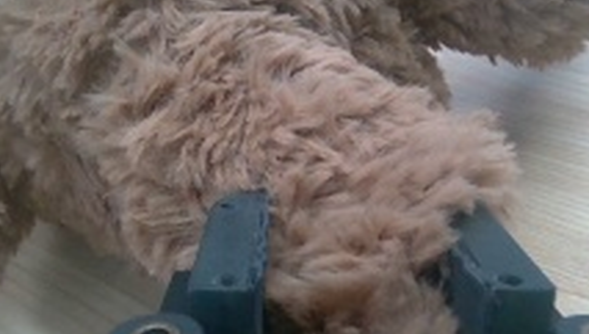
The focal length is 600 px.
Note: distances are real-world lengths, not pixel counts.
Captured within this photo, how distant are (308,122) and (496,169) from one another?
31mm

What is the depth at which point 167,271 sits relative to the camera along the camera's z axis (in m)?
0.101

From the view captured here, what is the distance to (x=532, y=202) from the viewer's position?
189mm

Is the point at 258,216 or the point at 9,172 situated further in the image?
the point at 9,172

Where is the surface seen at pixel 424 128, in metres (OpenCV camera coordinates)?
(0.021, -0.006, 0.099)

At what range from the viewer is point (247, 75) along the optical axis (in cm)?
11.0

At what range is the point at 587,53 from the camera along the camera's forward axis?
239 mm

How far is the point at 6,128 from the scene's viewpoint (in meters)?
0.144

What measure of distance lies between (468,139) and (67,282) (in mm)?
160

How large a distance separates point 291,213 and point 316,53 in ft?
0.119

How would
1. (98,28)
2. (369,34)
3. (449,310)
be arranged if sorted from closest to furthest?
(449,310), (98,28), (369,34)

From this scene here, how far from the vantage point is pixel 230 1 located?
0.130 metres

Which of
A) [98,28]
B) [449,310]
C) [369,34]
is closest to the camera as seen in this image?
[449,310]

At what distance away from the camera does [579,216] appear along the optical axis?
0.181m

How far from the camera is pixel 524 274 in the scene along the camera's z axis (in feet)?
0.251

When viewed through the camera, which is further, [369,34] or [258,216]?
[369,34]

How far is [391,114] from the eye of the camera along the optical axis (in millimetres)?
101

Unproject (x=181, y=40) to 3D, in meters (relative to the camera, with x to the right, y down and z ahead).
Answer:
(-0.022, -0.025, 0.118)

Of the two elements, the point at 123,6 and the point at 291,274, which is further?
the point at 123,6

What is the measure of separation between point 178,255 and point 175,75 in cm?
3.5

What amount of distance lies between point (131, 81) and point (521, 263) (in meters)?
0.080

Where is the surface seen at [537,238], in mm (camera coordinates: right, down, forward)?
(73, 22, 179)

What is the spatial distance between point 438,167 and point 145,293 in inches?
5.20
